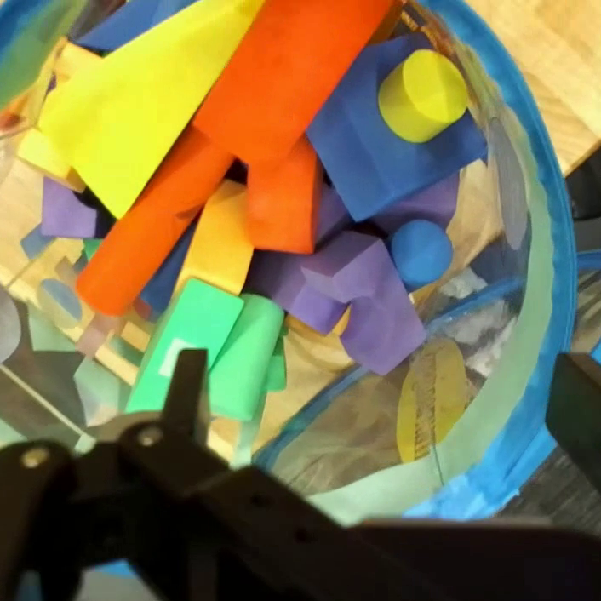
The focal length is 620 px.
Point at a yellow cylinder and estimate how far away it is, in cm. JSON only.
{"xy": [421, 95], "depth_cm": 28.1}
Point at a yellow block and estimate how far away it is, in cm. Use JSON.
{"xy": [138, 101], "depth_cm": 33.3}
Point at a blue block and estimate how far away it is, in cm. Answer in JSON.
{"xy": [356, 169], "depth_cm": 32.2}
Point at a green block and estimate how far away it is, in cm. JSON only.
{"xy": [189, 332], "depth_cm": 38.1}
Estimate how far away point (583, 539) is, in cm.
9.2
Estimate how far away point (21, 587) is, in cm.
7.9
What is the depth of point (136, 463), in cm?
10.6
